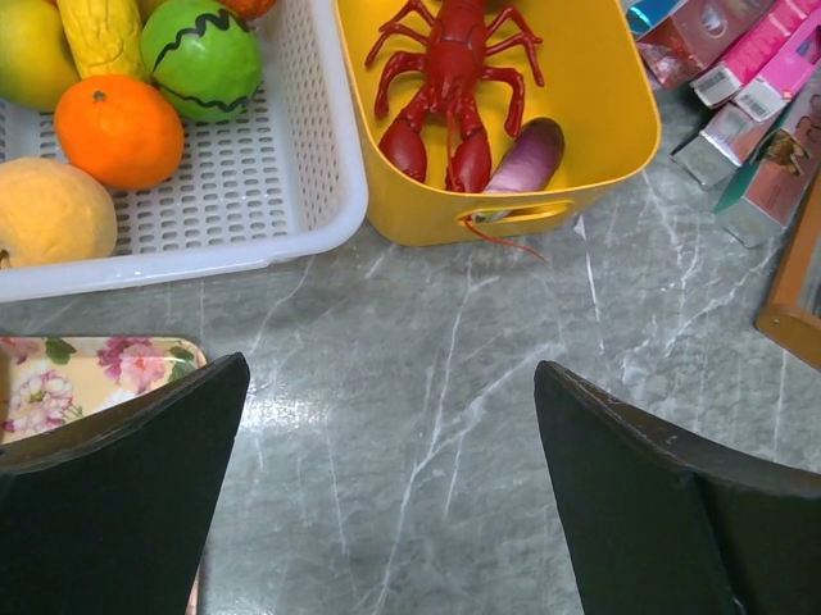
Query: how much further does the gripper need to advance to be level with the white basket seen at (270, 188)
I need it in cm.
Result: 24 cm
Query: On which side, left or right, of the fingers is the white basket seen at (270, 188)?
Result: left
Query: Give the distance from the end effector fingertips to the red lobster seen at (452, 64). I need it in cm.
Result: 32 cm
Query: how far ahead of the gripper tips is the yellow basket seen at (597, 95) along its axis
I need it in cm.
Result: 30 cm
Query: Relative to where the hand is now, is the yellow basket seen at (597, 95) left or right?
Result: right
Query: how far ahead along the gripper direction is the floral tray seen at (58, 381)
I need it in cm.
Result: 9 cm
